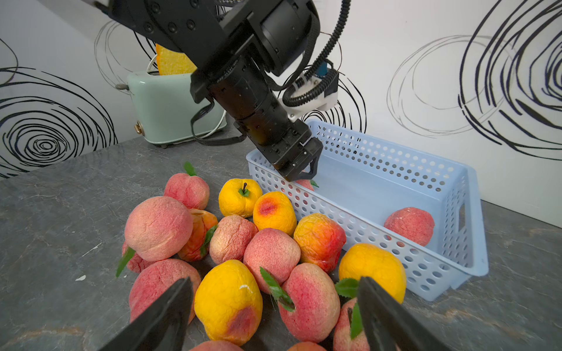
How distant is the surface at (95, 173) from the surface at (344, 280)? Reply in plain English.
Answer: From the surface at (344, 280) to the surface at (95, 173) it is 54.7 cm.
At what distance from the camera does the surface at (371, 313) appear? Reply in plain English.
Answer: The surface at (371, 313) lies at roughly 8.3 cm from the camera.
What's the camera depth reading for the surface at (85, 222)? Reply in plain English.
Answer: Along the camera's viewing axis, the surface at (85, 222) is 33.7 cm out.
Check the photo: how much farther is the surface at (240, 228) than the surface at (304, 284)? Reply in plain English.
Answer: Along the optical axis, the surface at (240, 228) lies beyond the surface at (304, 284) by 6.9 cm.
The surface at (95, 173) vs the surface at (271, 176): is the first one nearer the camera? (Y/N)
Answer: N
